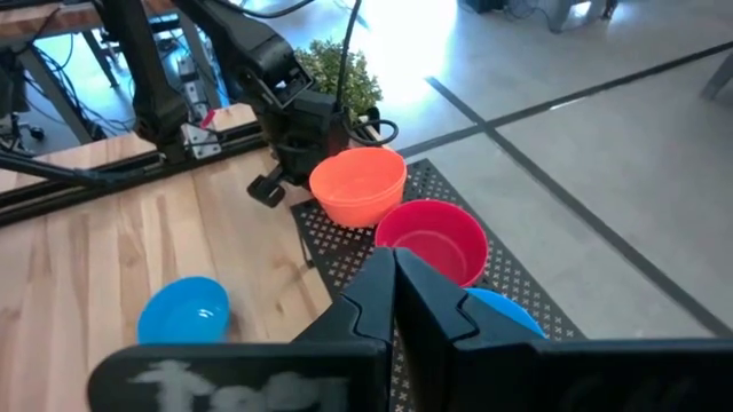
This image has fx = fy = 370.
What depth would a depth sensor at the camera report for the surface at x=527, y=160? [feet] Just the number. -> 6.6
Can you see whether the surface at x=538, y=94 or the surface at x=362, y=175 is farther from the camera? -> surface at x=538, y=94
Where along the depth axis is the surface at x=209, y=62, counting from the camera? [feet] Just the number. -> 6.1
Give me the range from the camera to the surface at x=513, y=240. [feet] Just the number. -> 5.4
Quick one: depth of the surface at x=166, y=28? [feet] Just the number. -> 8.1
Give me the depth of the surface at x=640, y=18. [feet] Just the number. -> 10.4
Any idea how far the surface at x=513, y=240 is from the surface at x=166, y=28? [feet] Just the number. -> 8.3
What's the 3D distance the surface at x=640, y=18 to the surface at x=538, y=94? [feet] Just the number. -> 5.5
